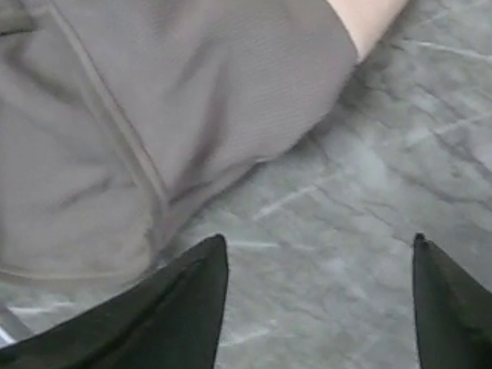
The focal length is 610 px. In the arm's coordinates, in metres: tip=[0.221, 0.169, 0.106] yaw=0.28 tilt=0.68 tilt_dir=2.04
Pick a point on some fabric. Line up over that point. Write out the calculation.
Fabric: at (83, 39)
Spot straight below the gripper: (366, 172)
Gap right in the picture ≈ -0.098 m
Gap up in the picture ≈ 0.053 m
Picture right, in the arm's axes = (cos(yaw), sin(yaw)) = (cos(0.28), sin(0.28)) = (0.961, 0.276)
Picture up, in the arm's axes = (-sin(yaw), cos(yaw)) = (-0.276, 0.961)
Move = gap right × picture right + gap up × picture up = -0.098 × (0.961, 0.276) + 0.053 × (-0.276, 0.961) = (-0.109, 0.024) m
Target = tip + move = (0.221, 0.169) + (-0.109, 0.024) = (0.112, 0.193) m
Length of the move = √((-0.109)² + 0.024²) = 0.112 m
Already lined up (within 0.02 m)? 0.112 ≥ 0.02, so no
